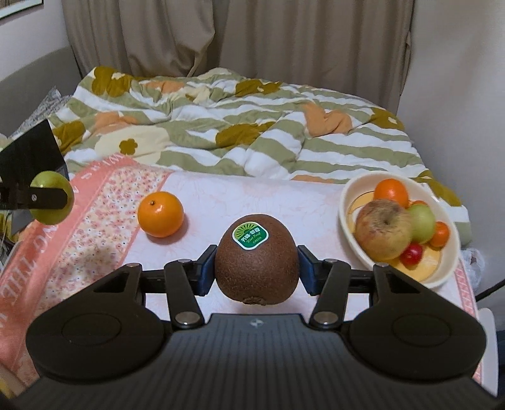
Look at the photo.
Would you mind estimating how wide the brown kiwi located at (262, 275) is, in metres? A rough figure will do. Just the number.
0.04
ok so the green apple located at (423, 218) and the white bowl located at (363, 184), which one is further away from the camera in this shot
white bowl
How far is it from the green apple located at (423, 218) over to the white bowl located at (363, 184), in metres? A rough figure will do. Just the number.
0.11
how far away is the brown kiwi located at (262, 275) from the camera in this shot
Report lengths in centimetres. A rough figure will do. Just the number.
11
